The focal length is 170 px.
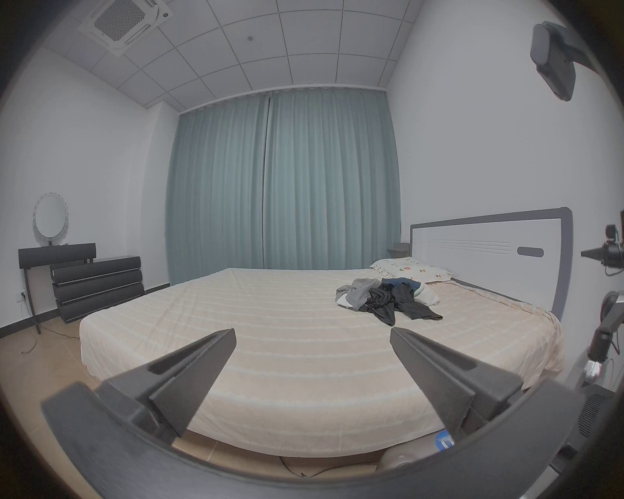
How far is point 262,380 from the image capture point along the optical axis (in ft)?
1.04

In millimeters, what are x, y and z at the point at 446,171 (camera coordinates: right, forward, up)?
(1065, 1032, 618)

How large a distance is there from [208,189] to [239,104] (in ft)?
4.52

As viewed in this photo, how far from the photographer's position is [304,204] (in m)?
1.96

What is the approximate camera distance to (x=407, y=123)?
147.4cm

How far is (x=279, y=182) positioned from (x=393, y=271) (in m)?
1.59

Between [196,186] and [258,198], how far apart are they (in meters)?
1.00

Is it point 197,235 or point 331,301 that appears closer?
point 331,301

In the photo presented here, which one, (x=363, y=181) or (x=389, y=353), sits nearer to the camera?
(x=389, y=353)

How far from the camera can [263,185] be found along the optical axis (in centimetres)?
195.8

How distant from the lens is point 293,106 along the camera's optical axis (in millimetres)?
1871

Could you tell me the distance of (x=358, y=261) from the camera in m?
1.99

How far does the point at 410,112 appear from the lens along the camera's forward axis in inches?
52.78

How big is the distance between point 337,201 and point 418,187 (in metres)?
0.91

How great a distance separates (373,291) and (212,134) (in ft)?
9.19

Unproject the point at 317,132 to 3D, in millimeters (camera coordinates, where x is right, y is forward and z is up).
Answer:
(77, 1891, 1491)

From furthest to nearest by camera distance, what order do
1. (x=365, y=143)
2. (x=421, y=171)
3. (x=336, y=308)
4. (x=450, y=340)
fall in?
1. (x=365, y=143)
2. (x=421, y=171)
3. (x=336, y=308)
4. (x=450, y=340)

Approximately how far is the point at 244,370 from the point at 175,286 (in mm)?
990

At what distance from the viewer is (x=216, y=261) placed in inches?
80.65

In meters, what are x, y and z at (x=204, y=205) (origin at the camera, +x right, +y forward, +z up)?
(-1.439, 2.006, 0.593)

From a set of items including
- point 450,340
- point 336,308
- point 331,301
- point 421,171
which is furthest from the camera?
point 421,171

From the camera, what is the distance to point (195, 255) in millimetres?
2059
